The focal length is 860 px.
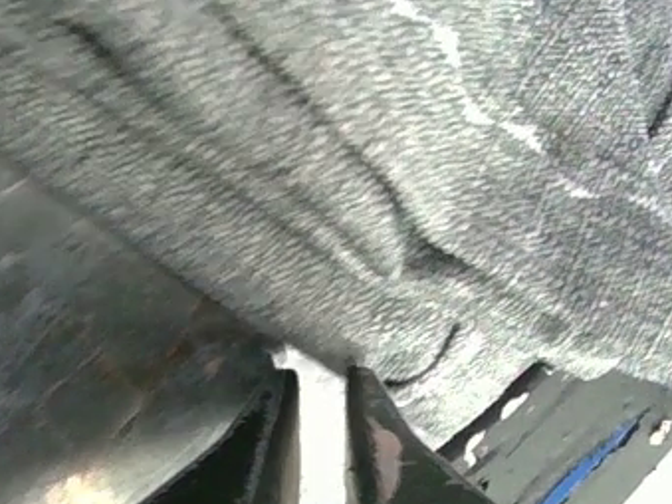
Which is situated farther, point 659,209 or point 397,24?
point 659,209

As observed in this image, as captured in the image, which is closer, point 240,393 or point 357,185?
point 357,185

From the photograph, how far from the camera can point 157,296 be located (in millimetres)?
123

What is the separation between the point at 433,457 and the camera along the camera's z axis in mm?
101

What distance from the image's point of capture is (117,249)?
4.52 inches

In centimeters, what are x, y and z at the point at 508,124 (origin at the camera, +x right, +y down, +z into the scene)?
(2.5, -1.8, 12.4)

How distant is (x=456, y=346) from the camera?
17.8 cm

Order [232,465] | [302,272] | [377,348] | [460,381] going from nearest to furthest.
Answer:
[232,465], [302,272], [377,348], [460,381]

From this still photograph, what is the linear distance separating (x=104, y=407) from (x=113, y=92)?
0.052m

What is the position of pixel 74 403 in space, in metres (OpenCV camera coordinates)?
(-0.037, 0.021, 0.120)

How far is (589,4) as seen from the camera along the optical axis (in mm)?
132

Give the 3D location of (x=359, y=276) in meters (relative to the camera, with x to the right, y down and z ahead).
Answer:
(0.004, 0.004, 0.129)

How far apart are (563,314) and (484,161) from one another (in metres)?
0.027

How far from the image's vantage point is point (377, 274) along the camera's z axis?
127 mm

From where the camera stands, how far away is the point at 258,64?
0.095 metres

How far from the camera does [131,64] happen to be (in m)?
0.089

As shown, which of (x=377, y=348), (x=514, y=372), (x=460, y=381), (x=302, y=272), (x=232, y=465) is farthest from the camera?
(x=514, y=372)

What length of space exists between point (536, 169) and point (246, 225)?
4.4 cm

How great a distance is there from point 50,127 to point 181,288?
0.125 feet

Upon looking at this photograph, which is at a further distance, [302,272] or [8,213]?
[302,272]

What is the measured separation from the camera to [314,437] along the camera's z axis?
16.5 cm

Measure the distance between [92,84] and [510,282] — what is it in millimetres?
66

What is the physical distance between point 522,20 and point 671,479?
1.016ft
